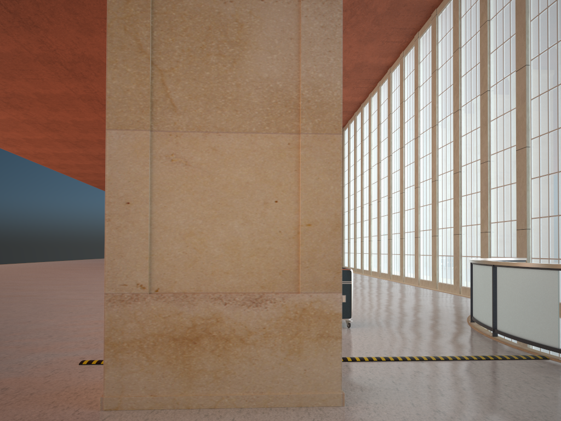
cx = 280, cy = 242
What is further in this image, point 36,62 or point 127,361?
point 36,62

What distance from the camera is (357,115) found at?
5322 centimetres

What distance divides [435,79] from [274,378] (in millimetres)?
29090

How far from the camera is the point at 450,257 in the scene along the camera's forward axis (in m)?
28.7

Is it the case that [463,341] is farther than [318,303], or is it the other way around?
[463,341]

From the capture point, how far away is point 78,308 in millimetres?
16407

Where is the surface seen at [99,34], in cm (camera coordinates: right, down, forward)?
(-1288, -1480, 3460)

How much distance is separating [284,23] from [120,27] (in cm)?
209

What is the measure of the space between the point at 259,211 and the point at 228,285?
3.39 feet

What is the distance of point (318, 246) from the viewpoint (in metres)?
6.29

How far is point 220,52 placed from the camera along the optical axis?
627cm

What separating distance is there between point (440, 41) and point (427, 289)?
16074 mm

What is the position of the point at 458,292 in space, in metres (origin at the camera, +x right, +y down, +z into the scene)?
(10.00, 2.82, 27.28)

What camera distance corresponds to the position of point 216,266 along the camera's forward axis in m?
6.22

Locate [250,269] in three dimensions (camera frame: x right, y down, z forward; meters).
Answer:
(-0.39, 0.35, 6.25)

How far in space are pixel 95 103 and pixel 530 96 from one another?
43.6 meters

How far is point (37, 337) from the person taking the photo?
1106cm

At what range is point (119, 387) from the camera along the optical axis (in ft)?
20.0

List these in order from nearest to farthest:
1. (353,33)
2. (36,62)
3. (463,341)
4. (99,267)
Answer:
(463,341), (353,33), (36,62), (99,267)

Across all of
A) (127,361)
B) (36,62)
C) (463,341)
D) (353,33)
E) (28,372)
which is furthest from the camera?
(36,62)

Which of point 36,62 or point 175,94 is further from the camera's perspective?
point 36,62

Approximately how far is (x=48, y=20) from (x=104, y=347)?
1324 inches

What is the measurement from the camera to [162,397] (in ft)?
20.0
